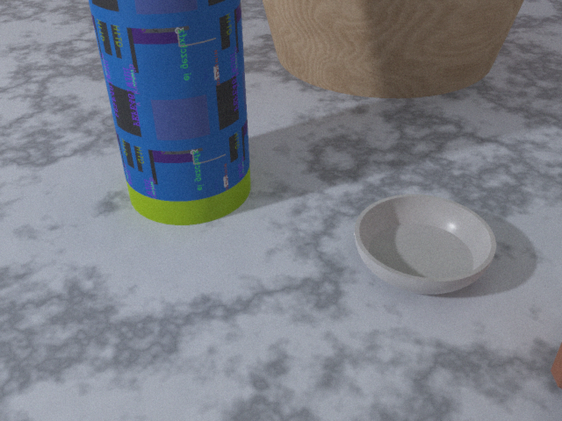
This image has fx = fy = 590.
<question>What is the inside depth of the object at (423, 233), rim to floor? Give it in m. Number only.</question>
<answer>0.013</answer>
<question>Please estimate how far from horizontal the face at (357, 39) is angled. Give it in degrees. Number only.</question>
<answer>77</answer>
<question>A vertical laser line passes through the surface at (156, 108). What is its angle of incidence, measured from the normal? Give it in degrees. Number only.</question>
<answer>90</answer>
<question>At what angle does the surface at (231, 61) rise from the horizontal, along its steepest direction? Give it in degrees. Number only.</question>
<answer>90</answer>
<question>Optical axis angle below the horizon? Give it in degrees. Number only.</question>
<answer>37</answer>
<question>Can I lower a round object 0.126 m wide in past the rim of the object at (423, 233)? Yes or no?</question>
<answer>no</answer>
